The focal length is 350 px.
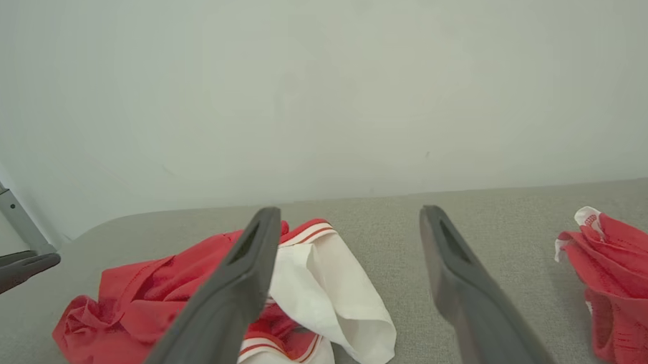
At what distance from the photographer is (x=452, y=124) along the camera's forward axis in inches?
22.56

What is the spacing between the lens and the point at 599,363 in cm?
22.0

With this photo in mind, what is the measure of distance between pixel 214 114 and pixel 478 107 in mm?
485

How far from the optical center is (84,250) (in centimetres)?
56.5

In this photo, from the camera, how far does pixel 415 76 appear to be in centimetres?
55.4

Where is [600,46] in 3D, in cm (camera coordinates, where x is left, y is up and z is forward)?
(-39.5, 19.5, 45.6)

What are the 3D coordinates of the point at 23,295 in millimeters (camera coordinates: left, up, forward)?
(397, -151, 493)

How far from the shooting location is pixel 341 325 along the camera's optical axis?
25.3cm

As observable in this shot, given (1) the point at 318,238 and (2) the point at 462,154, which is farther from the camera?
(2) the point at 462,154

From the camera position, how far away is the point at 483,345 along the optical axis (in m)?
0.07

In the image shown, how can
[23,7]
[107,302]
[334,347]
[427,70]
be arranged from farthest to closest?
[23,7] → [427,70] → [107,302] → [334,347]

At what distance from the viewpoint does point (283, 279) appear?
24.8cm

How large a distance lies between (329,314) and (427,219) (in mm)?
159

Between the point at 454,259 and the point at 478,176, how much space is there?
0.57 metres

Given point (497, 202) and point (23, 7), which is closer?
point (497, 202)

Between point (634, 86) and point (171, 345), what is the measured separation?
65.1cm

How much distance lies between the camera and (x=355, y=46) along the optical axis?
22.10 inches
